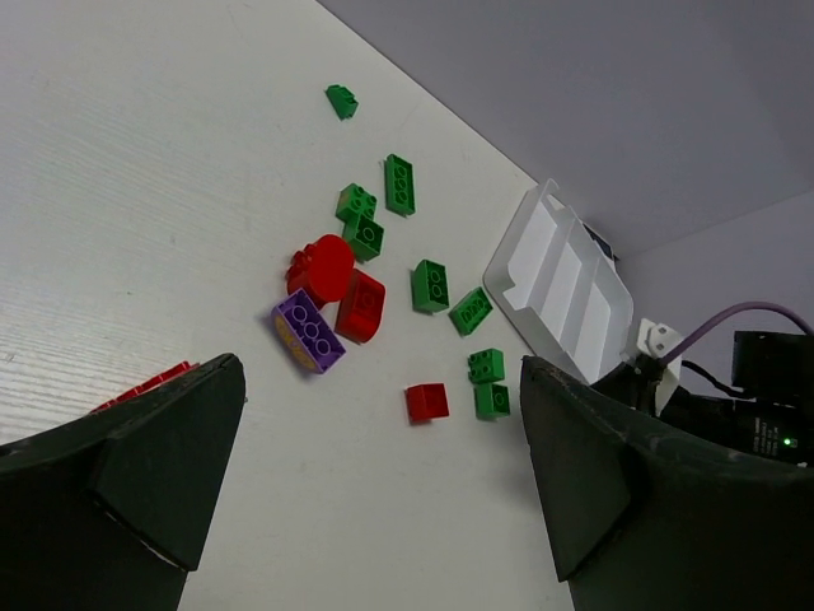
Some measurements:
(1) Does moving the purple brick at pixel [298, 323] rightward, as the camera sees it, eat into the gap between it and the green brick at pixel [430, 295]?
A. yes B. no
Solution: A. yes
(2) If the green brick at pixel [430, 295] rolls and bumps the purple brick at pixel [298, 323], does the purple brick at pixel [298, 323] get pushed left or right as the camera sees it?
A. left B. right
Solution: A. left
